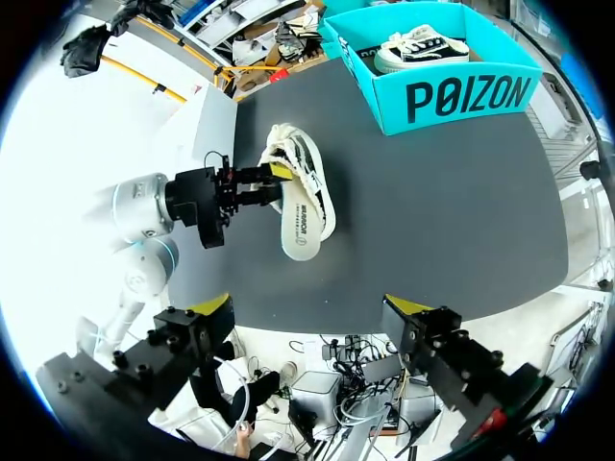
[request] I need to know which of pixel (157, 226) and pixel (454, 195) is farther from the camera.
[reply] pixel (454, 195)
[request] Pixel (248, 68) — depth, in cm?
[reply] 146.5 cm
[request] pixel (352, 385) further than 200 cm from cam
[reply] no
